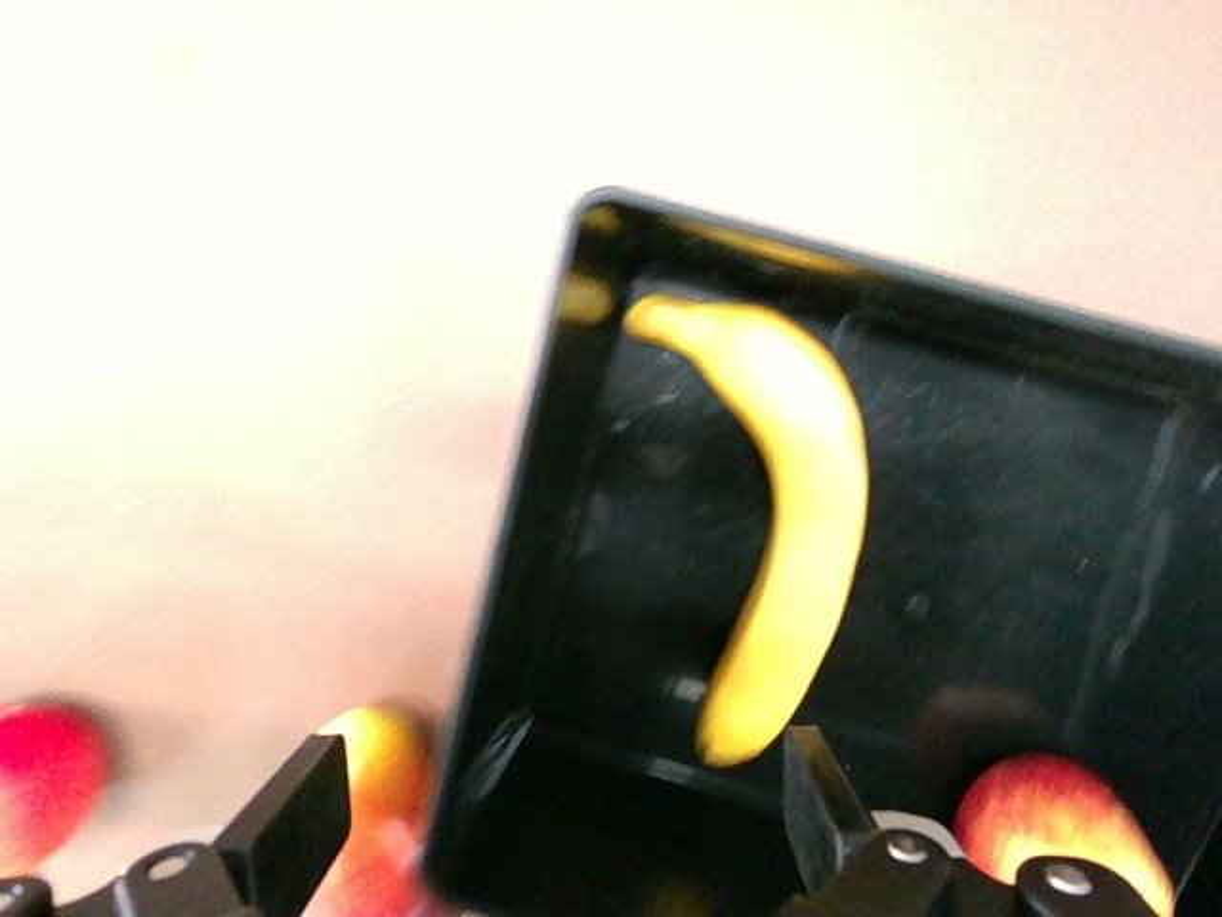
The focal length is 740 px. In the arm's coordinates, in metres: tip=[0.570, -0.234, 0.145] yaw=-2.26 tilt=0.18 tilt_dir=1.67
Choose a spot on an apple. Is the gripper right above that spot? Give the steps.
Apple: pixel (1060, 831)
Where the gripper would land: (640, 533)
Offset right in the picture ≈ 0.159 m
Offset up in the picture ≈ -0.096 m
Picture right, in the arm's axes = (cos(yaw), sin(yaw)) = (cos(-2.26), sin(-2.26)) = (-0.636, -0.772)
Picture up, in the arm's axes = (-sin(yaw), cos(yaw)) = (0.772, -0.636)
Move = offset right × picture right + offset up × picture up = 0.159 × (-0.636, -0.772) + (-0.096) × (0.772, -0.636) = (-0.175, -0.062) m
Goal = tip + move = (0.570, -0.234) + (-0.175, -0.062) = (0.395, -0.296) m
Distance to move = √((-0.175)² + (-0.062)²) = 0.186 m
Lined up (within 0.02 m)? 0.186 ≥ 0.02, so no
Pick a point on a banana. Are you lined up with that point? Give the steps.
Banana: pixel (793, 518)
Where the gripper would land: (640, 533)
Offset right in the picture ≈ 0.061 m
Offset up in the picture ≈ 0.017 m
Picture right, in the arm's axes = (cos(yaw), sin(yaw)) = (cos(-2.26), sin(-2.26)) = (-0.636, -0.772)
Picture up, in the arm's axes = (-sin(yaw), cos(yaw)) = (0.772, -0.636)
Move = offset right × picture right + offset up × picture up = 0.061 × (-0.636, -0.772) + 0.017 × (0.772, -0.636) = (-0.026, -0.058) m
Goal = tip + move = (0.570, -0.234) + (-0.026, -0.058) = (0.544, -0.292) m
Distance to move = √((-0.026)² + (-0.058)²) = 0.064 m
Lined up (within 0.02 m)? 0.064 ≥ 0.02, so no
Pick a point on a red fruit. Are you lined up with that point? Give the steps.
Red fruit: pixel (39, 774)
Where the gripper would land: (640, 533)
Offset right in the picture ≈ -0.272 m
Offset up in the picture ≈ -0.109 m
Picture right, in the arm's axes = (cos(yaw), sin(yaw)) = (cos(-2.26), sin(-2.26)) = (-0.636, -0.772)
Picture up, in the arm's axes = (-sin(yaw), cos(yaw)) = (0.772, -0.636)
Move = offset right × picture right + offset up × picture up = -0.272 × (-0.636, -0.772) + (-0.109) × (0.772, -0.636) = (0.089, 0.279) m
Goal = tip + move = (0.570, -0.234) + (0.089, 0.279) = (0.659, 0.045) m
Distance to move = √(0.089² + 0.279²) = 0.293 m
Lined up (within 0.02 m)? 0.293 ≥ 0.02, so no
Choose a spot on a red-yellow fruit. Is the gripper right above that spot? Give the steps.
Red-yellow fruit: pixel (384, 767)
Where the gripper would land: (640, 533)
Offset right in the picture ≈ -0.107 m
Offset up in the picture ≈ -0.096 m
Picture right, in the arm's axes = (cos(yaw), sin(yaw)) = (cos(-2.26), sin(-2.26)) = (-0.636, -0.772)
Picture up, in the arm's axes = (-sin(yaw), cos(yaw)) = (0.772, -0.636)
Move = offset right × picture right + offset up × picture up = -0.107 × (-0.636, -0.772) + (-0.096) × (0.772, -0.636) = (-0.006, 0.144) m
Goal = tip + move = (0.570, -0.234) + (-0.006, 0.144) = (0.564, -0.090) m
Distance to move = √((-0.006)² + 0.144²) = 0.144 m
Lined up (within 0.02 m)? 0.144 ≥ 0.02, so no
